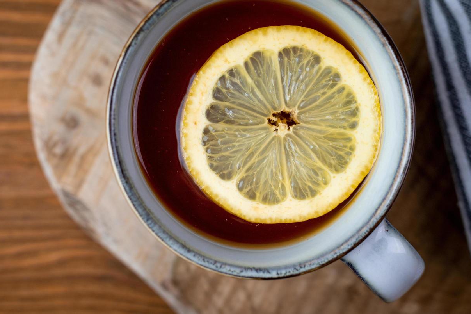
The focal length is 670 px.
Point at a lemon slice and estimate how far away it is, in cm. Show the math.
Pixel: (280, 124)
Endpoints: (196, 181), (363, 67)
Apparent size = √((363 − 196)² + (181 − 67)²) = 202 px
Actual size ≈ 6.4 cm
Distance = focal length × actual size ÷ apparent size = 670 × 6.4 ÷ 202 = 21.2 cm
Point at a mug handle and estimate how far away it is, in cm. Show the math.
Pixel: (386, 262)
Endpoints: (363, 240), (410, 288)
Apparent size = √((410 − 363)² + (288 − 240)²) = 67 px
Actual size ≈ 2.0 cm
Distance = focal length × actual size ÷ apparent size = 670 × 2.0 ÷ 67 = 20.0 cm
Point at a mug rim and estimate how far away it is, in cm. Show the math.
Pixel: (286, 268)
Endpoints: (141, 220), (394, 43)
Apparent size = √((394 − 141)² + (220 − 43)²) = 309 px
Actual size ≈ 8.7 cm
Distance = focal length × actual size ÷ apparent size = 670 × 8.7 ÷ 309 = 18.9 cm
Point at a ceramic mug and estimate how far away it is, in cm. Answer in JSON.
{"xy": [371, 198], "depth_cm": 19.7}
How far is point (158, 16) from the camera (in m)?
0.20
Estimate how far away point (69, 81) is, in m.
0.25
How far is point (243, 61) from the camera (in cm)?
21.3
